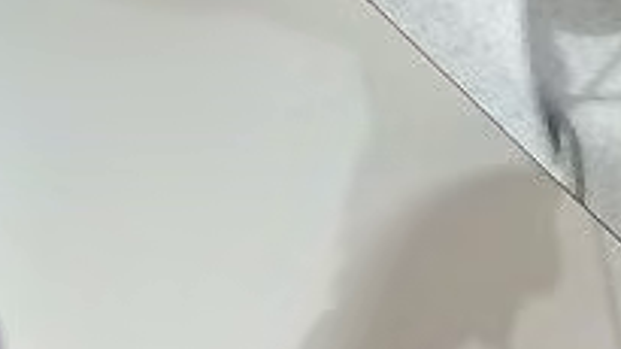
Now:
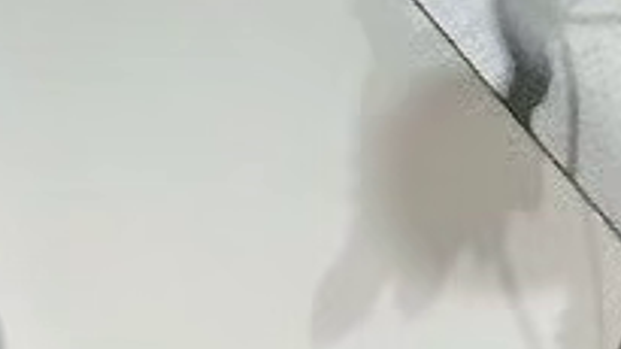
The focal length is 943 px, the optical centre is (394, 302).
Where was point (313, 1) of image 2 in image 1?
[374, 100]
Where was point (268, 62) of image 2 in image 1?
[343, 164]
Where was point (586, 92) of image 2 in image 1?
out of view
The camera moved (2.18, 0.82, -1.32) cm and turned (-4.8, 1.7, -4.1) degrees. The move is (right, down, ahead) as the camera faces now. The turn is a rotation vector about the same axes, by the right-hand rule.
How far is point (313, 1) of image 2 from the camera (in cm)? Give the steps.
Same point in image 1: (374, 100)
Lens distortion: small
Without the rotation = (374, 100) rotated by (4.8, -1.7, 4.1) degrees = (363, 14)
Disparity in x = 363 - 313 = 50 px
Pixels from centre = 363 - 394 = -31 px
Depth = (focal length * move right - pixels from centre * move ahead) / disparity = (943 * 2.18 - (-31) * (-1.32)) / 50 = (2055.74 - 40.92) / 50 = 2014.82 / 50 = 40.3 cm
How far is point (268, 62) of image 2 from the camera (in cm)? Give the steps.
Same point in image 1: (343, 164)
Lens distortion: small
Without the rotation = (343, 164) rotated by (4.8, -1.7, 4.1) degrees = (327, 77)
Disparity in x = 327 - 268 = 59 px
Pixels from centre = 327 - 394 = -67 px
Depth = (focal length * move right - pixels from centre * move ahead) / disparity = (943 * 2.18 - (-67) * (-1.32)) / 59 = (2055.74 - 88.44) / 59 = 1967.3 / 59 = 33.3 cm
